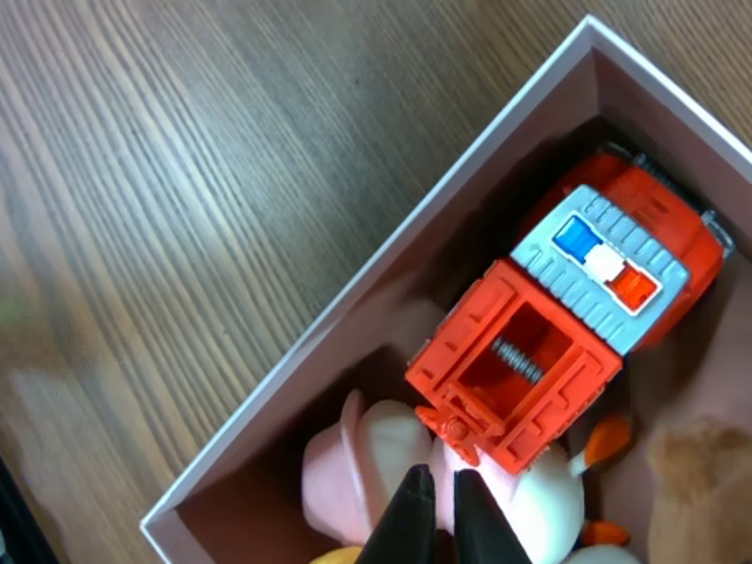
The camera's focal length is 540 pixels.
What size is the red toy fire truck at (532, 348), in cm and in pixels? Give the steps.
True size ≈ 9.9 cm
Endpoints: (449, 444), (672, 189)
Size in pixels = √((672 − 449)² + (444 − 189)²) = 339 px
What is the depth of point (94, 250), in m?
0.28
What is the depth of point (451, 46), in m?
0.21
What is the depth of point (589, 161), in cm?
16.4
